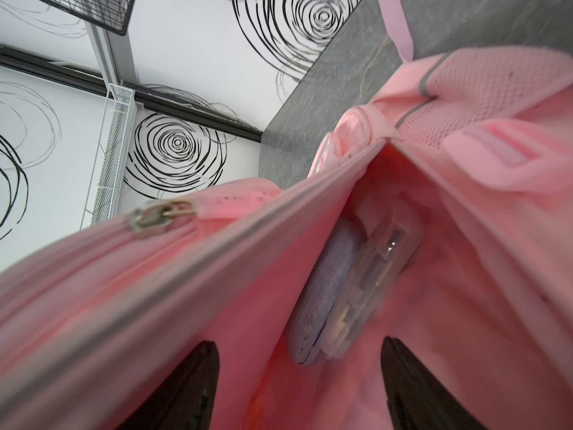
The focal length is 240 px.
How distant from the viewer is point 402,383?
0.243 ft

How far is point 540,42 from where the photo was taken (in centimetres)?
16.6

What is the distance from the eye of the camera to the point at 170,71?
25.77 inches

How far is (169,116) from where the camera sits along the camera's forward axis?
753mm

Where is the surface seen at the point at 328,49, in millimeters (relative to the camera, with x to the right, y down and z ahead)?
(83, -300, 461)

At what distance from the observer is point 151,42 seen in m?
0.572

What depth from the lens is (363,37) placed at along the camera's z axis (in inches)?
14.39

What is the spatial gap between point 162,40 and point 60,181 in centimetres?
40.6

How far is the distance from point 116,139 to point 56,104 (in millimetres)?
168

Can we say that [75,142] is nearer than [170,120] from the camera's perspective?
Yes

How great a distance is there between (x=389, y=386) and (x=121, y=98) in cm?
79.5

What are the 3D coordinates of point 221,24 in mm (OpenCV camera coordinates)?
(-136, -377, 512)

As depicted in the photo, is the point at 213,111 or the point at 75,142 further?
the point at 213,111

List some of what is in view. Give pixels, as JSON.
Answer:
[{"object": "bag", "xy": [520, 260]}, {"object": "clear plastic case", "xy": [367, 275]}, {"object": "flat grey-purple pouch", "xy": [319, 294]}]

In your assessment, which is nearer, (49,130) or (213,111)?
(49,130)

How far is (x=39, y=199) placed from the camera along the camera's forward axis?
1.963 feet

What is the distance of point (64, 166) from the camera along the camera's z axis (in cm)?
62.8

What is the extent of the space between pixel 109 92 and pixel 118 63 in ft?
0.316
